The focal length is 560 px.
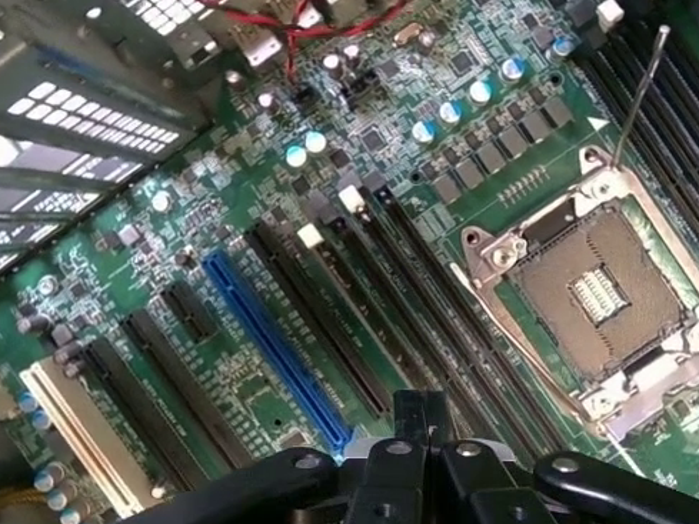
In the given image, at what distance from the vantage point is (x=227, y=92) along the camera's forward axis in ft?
0.734

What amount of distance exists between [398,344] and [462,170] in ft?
0.239

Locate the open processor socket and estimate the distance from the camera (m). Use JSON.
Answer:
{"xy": [601, 299], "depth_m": 0.217}

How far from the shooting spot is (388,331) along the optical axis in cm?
22.4

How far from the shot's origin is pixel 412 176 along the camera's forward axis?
0.220 m

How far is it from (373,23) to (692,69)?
4.89 inches

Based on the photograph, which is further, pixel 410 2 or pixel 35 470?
pixel 35 470

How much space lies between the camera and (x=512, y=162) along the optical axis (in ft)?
0.712

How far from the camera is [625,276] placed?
0.706 feet

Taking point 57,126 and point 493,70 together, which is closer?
point 57,126

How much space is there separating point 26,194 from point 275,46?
0.322 feet

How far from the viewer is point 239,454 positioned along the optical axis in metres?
0.231

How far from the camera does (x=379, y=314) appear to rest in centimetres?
22.3

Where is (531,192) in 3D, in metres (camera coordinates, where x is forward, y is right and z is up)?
(0.217, 0.071, 0.028)

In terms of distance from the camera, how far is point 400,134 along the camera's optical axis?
220 millimetres

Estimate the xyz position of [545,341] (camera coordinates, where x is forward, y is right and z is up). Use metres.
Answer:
(0.221, 0.078, -0.032)

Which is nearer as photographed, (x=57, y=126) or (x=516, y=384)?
(x=57, y=126)

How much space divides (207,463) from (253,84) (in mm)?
154
